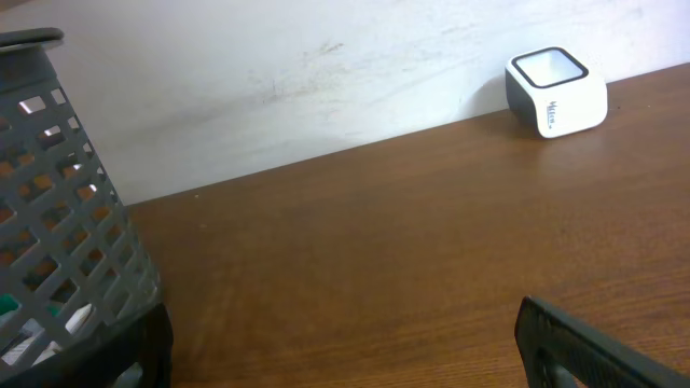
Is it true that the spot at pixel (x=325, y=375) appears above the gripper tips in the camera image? no
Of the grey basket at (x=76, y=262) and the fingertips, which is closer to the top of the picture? the grey basket at (x=76, y=262)
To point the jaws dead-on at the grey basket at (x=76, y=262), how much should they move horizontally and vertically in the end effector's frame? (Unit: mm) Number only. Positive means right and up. -197, -84
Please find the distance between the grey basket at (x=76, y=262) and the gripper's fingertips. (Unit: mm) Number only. 253
